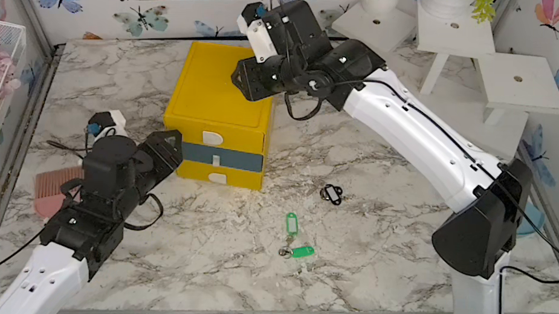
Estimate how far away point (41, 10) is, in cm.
116.8
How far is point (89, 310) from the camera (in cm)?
82.4
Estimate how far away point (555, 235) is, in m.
0.95
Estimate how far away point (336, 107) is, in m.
0.58
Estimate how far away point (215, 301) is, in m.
0.84
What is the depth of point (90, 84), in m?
1.17
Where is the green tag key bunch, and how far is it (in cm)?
(287, 252), 88.4 cm
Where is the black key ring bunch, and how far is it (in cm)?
(332, 192), 96.3 cm
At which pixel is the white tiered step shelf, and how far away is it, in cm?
(490, 96), 92.9 cm
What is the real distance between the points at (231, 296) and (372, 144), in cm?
46.1
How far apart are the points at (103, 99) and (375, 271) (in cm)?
72.7
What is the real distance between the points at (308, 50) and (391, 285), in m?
0.52
